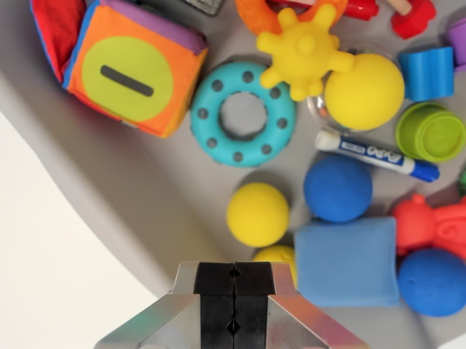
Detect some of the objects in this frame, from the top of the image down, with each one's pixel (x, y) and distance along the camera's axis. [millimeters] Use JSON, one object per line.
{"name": "yellow spiky toy", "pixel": [303, 52], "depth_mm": 272}
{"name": "blue square block", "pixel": [428, 75], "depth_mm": 325}
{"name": "teal ring toy", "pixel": [229, 78], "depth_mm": 327}
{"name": "yellow ball", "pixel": [366, 97], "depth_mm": 299}
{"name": "green plastic cup", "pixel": [427, 131], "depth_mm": 335}
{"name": "blue dry erase marker", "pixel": [326, 140], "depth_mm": 356}
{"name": "blue ball", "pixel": [337, 189], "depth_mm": 327}
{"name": "yellow ball", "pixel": [258, 214], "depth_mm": 334}
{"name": "red rubber toy", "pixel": [419, 225], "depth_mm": 365}
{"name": "yellow ball", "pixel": [279, 253], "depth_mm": 372}
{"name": "blue square block", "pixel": [352, 264], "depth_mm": 351}
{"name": "blue ball", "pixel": [432, 282], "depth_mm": 339}

